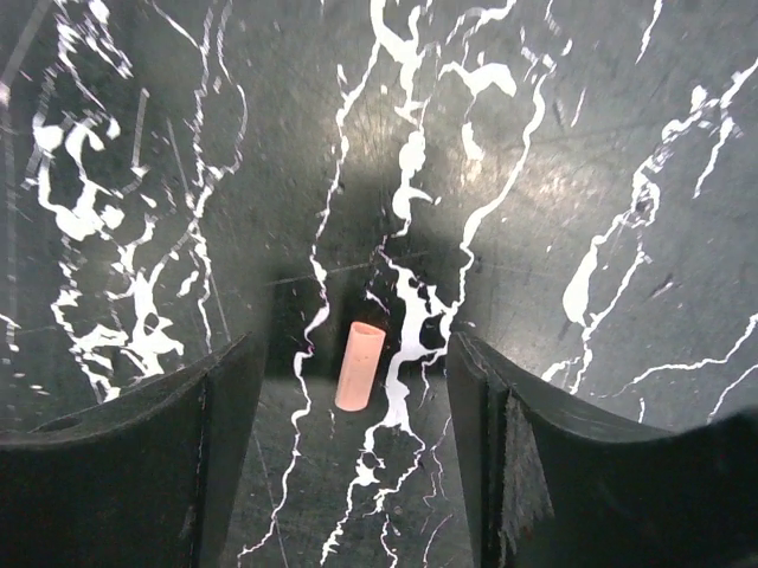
Where along the depth axis is the brownish-pink cap, counting from the camera?

It's about 16.8 cm away.

How big is the sideways gap from the hand to the brownish-pink cap, and which way?

From here, 0.4 cm right.

